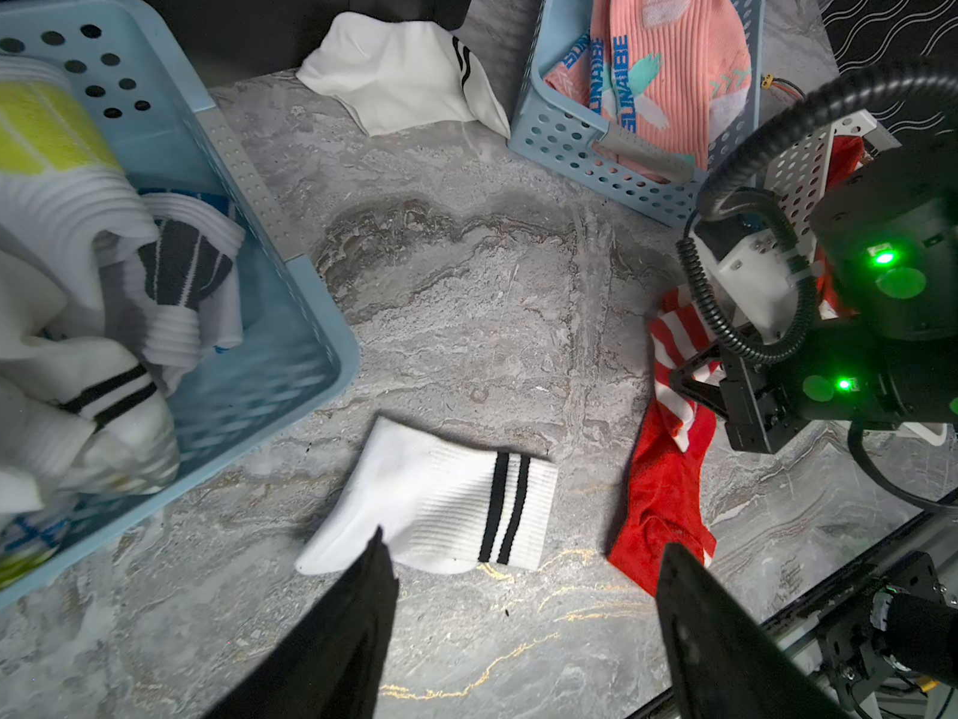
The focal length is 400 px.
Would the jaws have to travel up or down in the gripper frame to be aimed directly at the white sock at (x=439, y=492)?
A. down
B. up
A
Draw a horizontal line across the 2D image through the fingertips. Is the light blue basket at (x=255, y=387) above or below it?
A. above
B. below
A
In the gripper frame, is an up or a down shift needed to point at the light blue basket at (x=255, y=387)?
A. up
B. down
B
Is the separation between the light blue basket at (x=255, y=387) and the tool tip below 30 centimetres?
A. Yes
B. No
A
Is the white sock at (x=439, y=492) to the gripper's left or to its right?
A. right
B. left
B
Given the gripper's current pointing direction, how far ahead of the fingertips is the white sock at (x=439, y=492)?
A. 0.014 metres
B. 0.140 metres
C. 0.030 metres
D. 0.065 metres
B
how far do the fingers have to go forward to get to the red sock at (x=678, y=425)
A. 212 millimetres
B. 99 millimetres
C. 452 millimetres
A
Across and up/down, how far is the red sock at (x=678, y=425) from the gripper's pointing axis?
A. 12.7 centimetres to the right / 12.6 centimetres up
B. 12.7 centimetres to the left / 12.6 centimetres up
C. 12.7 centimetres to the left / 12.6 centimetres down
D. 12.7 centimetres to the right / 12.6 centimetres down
D
